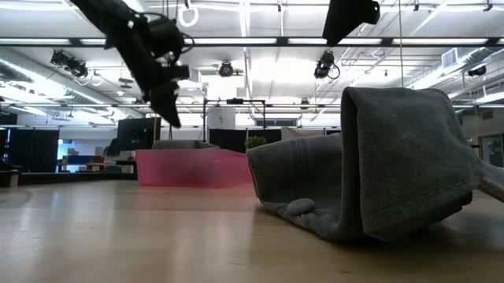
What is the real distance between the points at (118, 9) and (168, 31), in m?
0.098
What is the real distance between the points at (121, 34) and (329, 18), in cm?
39.1
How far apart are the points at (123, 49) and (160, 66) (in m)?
0.073
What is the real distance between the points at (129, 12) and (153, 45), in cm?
7.3
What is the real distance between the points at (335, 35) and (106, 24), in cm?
42.5
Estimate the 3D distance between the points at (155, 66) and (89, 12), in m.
0.148
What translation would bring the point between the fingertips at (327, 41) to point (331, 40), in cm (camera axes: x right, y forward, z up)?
0.8, 0.8, 0.4
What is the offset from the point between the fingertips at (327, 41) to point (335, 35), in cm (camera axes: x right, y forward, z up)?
1.3, 0.6, 1.0
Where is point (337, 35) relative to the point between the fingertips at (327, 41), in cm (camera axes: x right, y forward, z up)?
1.6, 0.5, 1.0
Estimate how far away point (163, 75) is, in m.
0.535
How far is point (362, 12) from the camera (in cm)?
36.7
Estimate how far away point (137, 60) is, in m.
0.512
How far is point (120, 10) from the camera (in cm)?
48.8
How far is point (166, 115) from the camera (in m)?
0.547
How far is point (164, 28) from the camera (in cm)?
54.4
